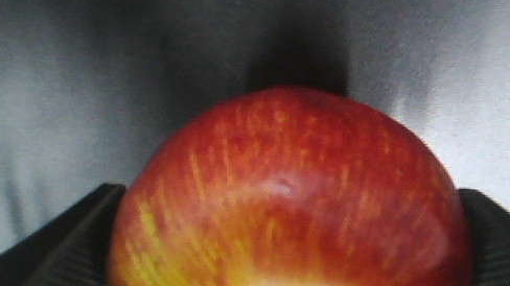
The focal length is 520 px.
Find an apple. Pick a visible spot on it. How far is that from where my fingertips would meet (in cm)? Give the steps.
Where the fingertips would meet: at (292, 227), depth ≈ 12.0 cm
Apple: at (291, 229), depth ≈ 8.7 cm
Forward = object depth − fingertip depth = 8.7 − 12.0 = -3.3 cm
Right of the fingertips ≈ 0.0 cm
Down from the fingertips ≈ -0.8 cm
Straight-line distance = √(forward² + right² + down²) = √((-3.3)² + 0.0² + (-0.8)²) = 3.4 cm
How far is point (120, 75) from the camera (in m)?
0.149
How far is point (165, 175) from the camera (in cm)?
9.6
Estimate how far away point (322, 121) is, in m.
0.097
